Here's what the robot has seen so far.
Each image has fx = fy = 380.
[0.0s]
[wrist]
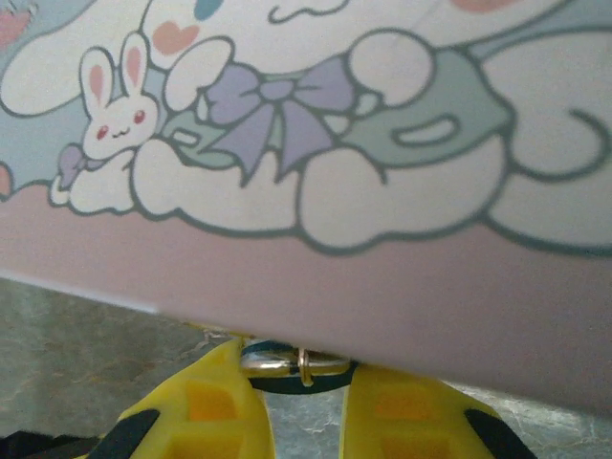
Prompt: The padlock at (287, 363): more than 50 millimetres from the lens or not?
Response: yes

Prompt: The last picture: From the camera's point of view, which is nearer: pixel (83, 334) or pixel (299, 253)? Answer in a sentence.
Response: The nearer one is pixel (299, 253).

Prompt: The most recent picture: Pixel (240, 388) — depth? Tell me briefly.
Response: Roughly 71 millimetres.

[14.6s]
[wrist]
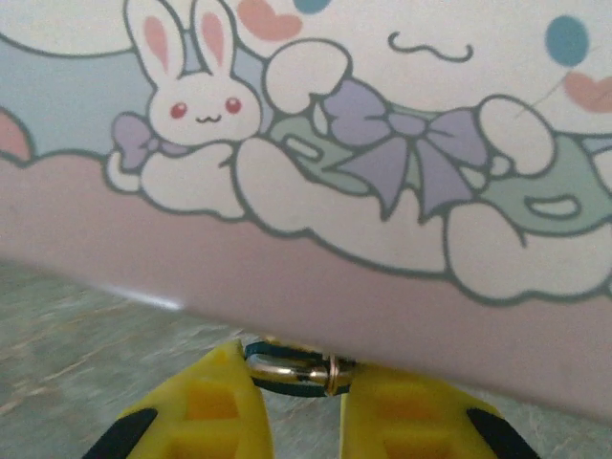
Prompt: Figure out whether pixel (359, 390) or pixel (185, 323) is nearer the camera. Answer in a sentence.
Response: It's pixel (359, 390).

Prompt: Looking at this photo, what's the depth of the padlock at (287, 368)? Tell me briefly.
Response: Somewhere near 76 millimetres.

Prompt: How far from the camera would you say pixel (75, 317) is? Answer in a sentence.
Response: Pixel (75, 317) sits about 148 millimetres away.

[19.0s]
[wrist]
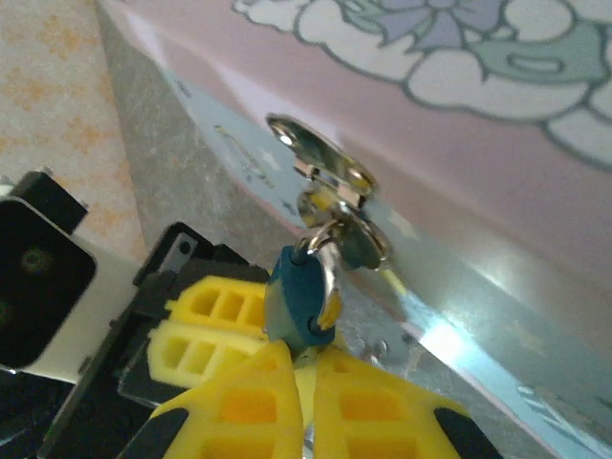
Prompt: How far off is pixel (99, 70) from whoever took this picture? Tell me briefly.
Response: Roughly 600 millimetres from the viewpoint.

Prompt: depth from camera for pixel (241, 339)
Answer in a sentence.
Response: It's about 113 millimetres away.

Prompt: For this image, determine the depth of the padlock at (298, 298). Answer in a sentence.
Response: I'd say 84 millimetres.

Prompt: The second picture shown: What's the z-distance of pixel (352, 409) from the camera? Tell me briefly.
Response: Around 67 millimetres.

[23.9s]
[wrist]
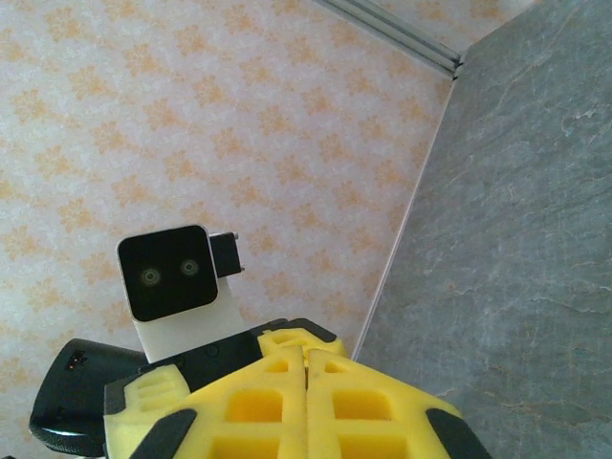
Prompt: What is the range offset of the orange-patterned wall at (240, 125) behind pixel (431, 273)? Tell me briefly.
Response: 143 millimetres behind.

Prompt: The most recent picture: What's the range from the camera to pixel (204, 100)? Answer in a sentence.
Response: I'd say 665 millimetres.

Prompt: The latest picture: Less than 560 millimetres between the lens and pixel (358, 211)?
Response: no

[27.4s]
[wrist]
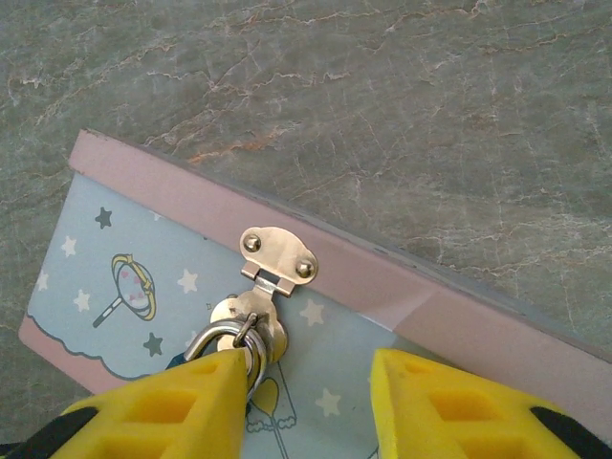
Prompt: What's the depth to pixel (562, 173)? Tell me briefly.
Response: Estimated at 196 millimetres.

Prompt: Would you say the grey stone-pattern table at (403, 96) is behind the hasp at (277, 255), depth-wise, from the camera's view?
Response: yes

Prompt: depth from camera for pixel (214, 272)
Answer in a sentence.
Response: The depth is 106 millimetres.

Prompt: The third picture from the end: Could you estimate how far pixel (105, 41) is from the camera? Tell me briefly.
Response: 502 millimetres from the camera.

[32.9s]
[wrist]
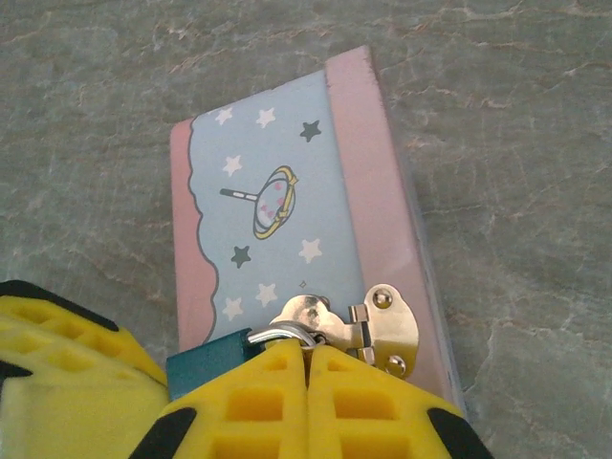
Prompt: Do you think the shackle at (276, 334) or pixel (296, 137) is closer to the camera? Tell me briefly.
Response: the shackle at (276, 334)

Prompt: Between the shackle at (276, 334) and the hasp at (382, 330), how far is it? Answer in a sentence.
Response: It comes to 28 millimetres.

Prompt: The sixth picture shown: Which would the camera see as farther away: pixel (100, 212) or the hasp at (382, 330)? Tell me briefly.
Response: Pixel (100, 212), by depth.

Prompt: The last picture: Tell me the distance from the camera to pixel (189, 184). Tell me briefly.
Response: Depth: 132 millimetres.

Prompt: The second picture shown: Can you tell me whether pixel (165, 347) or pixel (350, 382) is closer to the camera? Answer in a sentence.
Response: That's pixel (350, 382).

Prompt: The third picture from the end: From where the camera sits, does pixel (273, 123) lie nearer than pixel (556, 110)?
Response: no

